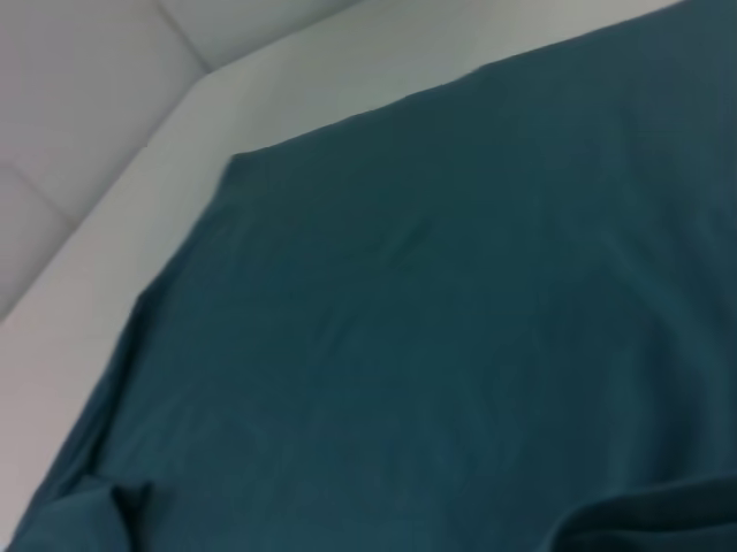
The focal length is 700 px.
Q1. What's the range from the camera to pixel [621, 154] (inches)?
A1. 17.3

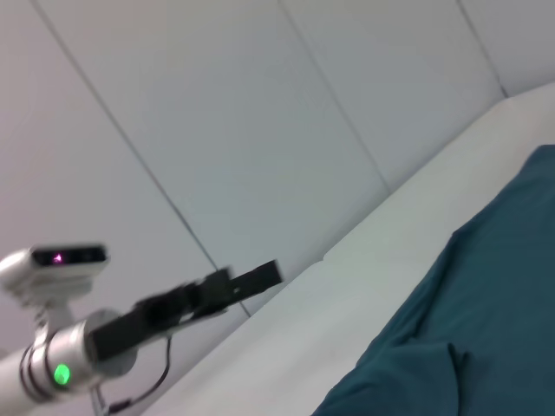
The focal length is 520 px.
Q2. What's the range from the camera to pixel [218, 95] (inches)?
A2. 36.0

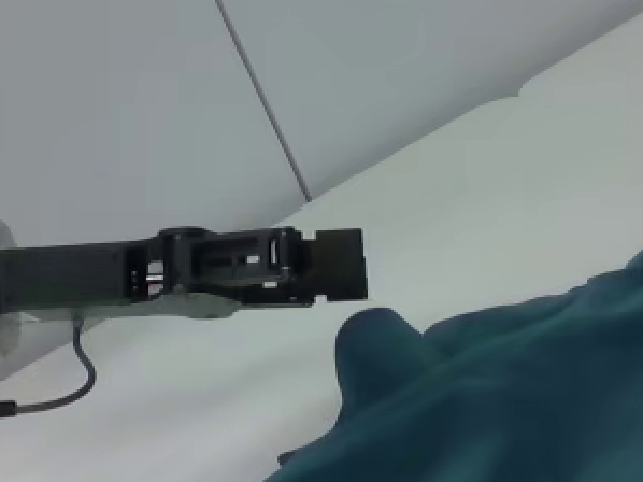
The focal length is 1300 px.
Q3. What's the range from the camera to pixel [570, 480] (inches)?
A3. 18.4

